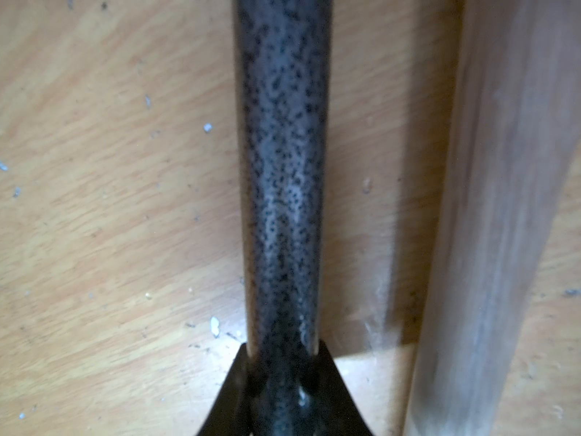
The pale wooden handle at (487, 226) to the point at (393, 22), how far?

About 2.2 inches.

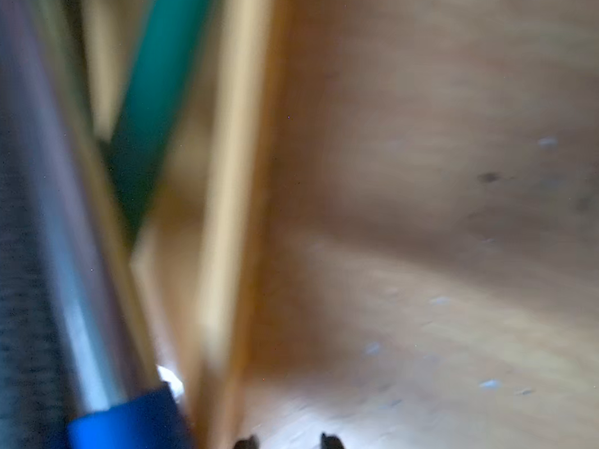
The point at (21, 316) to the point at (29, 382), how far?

About 0.7 inches.

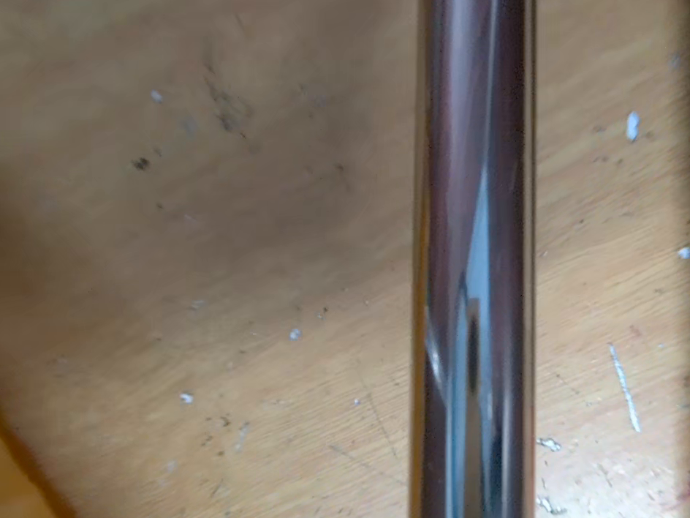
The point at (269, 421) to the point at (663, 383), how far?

About 5.5 inches.

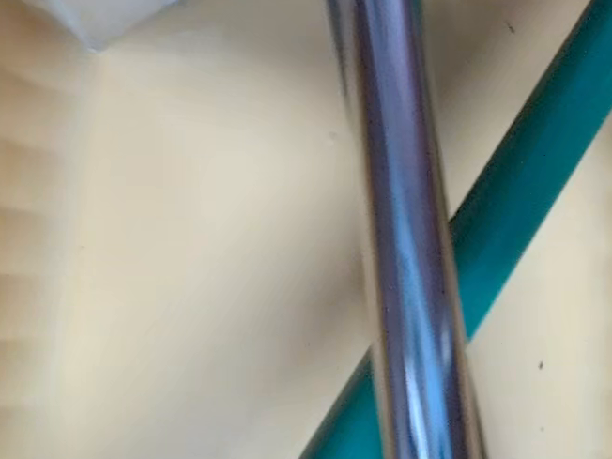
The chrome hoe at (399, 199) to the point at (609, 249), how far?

About 4.7 inches.

